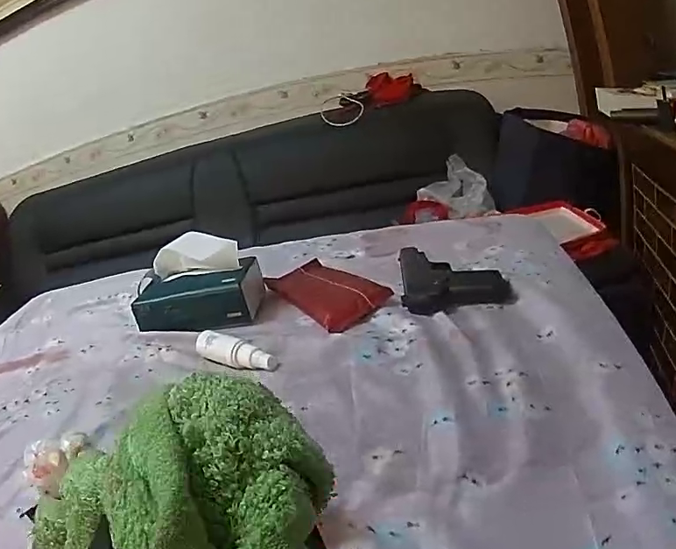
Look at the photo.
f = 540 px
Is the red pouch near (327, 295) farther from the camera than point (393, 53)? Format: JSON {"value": false}
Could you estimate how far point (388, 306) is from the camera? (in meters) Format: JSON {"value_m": 0.58}
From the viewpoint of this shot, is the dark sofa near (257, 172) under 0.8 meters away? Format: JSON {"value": false}
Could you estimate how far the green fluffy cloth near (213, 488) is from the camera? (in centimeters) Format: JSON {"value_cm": 9}
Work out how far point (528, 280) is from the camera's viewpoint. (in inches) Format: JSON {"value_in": 23}
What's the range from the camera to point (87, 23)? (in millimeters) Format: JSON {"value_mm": 1717}
